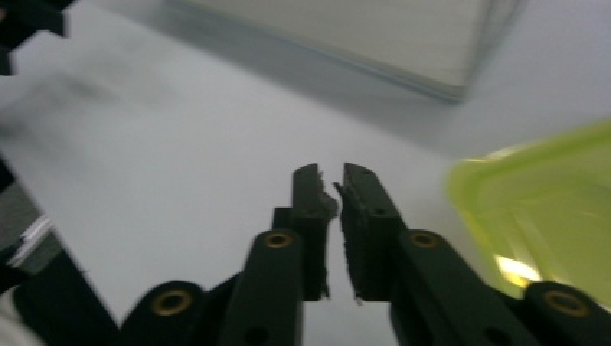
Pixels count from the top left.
Would you say the point at (x=301, y=51) is behind the point at (x=134, y=234), depth-wise, from the camera's view?
Answer: yes
Quick one: the point at (x=192, y=309) or the point at (x=108, y=211), which is farther out from the camera?
Answer: the point at (x=108, y=211)
Work out which of the point at (x=79, y=209) and the point at (x=418, y=108) is closer to the camera.
Answer: the point at (x=418, y=108)
Work out how far the point at (x=487, y=137) is from the camera's viewpoint. Roughly is fine.
Answer: around 8 in
